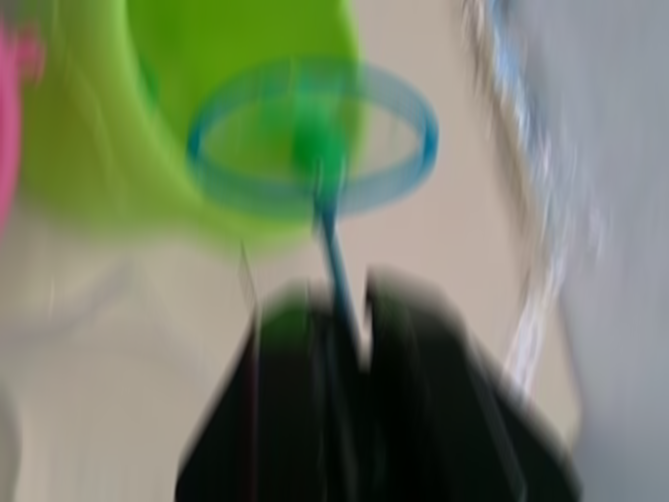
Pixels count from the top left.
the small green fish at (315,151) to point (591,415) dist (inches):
26.2
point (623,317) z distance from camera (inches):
27.4
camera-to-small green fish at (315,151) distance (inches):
7.5
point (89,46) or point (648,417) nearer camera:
point (89,46)
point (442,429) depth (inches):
2.4
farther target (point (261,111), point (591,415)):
point (591,415)
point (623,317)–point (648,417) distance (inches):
4.7
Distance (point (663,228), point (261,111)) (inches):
22.6
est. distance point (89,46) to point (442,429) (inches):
5.9
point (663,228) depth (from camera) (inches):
25.6
